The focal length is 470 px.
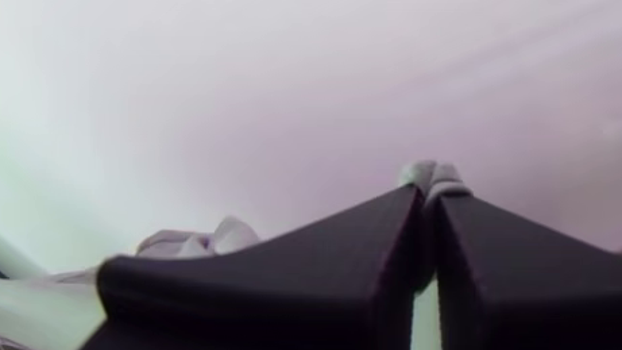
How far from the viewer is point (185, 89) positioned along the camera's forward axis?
41.0cm

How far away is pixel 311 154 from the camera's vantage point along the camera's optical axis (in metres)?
0.439

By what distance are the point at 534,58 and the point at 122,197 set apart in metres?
0.535

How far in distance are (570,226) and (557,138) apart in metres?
0.136

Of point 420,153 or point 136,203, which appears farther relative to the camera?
point 136,203

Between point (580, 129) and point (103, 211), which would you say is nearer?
point (580, 129)

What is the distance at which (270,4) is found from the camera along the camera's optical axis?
31.9cm

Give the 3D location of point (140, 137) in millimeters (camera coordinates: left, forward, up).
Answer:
(188, 486, 33)

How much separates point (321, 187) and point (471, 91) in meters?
0.193

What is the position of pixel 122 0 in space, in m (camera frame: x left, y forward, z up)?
(0.165, 0.347, 0.133)

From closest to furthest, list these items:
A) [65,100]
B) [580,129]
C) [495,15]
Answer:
[495,15] → [580,129] → [65,100]

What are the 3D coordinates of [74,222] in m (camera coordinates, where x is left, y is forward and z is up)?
(0.407, 0.721, -0.098)

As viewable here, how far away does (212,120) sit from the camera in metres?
0.434

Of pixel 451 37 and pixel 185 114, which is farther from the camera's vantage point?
pixel 185 114

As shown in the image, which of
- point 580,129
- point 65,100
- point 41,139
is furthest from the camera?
point 41,139

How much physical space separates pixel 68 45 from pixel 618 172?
1.782ft

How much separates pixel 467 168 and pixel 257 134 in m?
0.196

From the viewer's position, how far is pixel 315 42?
33.6 cm

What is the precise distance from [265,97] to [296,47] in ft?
0.211

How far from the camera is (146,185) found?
0.561 meters

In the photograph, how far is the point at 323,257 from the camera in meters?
0.060

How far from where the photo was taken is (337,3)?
30.5cm

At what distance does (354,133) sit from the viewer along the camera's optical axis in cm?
40.3
